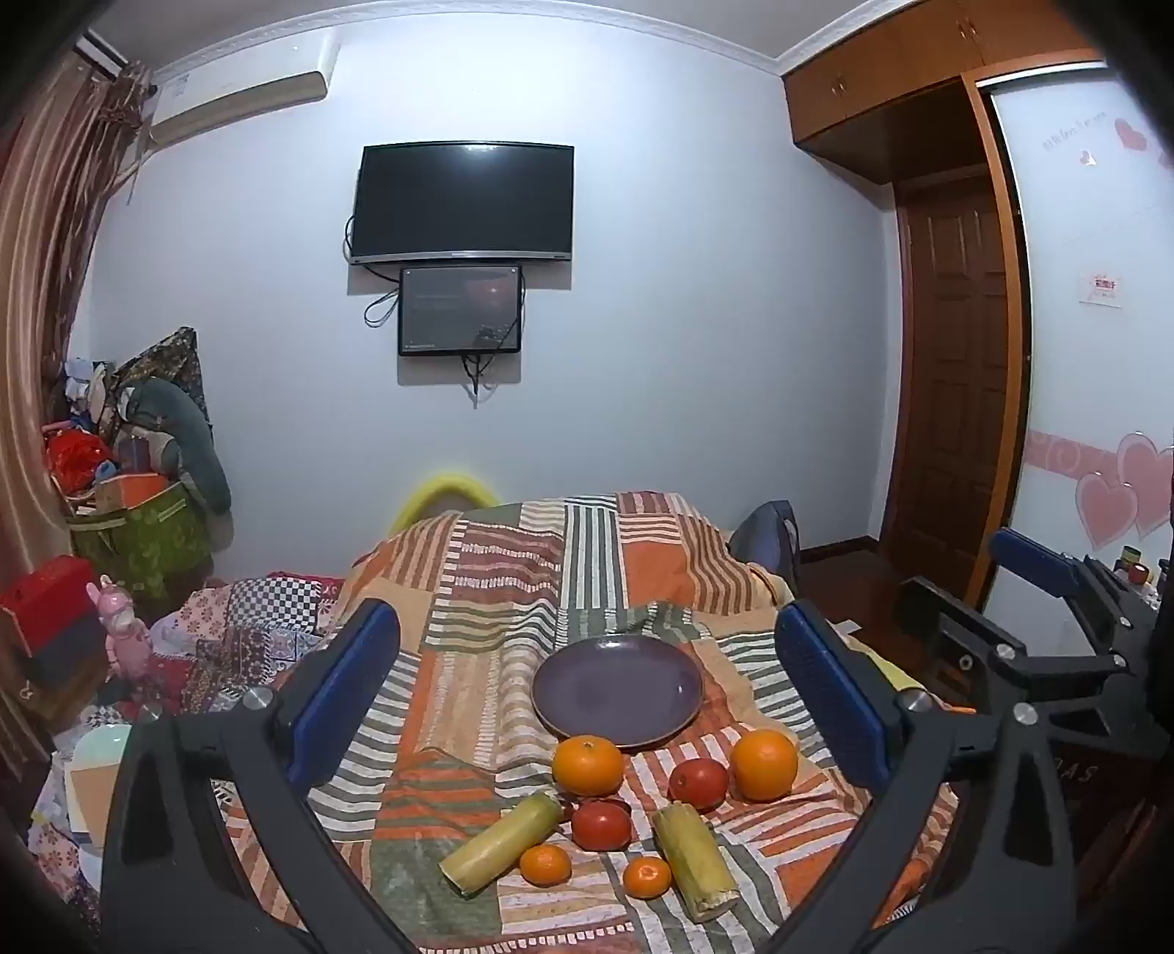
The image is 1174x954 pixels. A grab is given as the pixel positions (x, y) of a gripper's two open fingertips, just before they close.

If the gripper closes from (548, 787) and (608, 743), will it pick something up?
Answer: Yes

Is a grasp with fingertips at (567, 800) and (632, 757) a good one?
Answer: No

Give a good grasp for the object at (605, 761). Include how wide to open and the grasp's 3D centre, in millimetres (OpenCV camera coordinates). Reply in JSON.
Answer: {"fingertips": [[544, 772], [629, 764]], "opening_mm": 77, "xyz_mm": [-1, 263, 342]}

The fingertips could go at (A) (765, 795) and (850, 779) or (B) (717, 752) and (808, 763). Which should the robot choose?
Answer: B

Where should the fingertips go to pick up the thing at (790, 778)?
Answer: [[718, 759], [806, 778]]

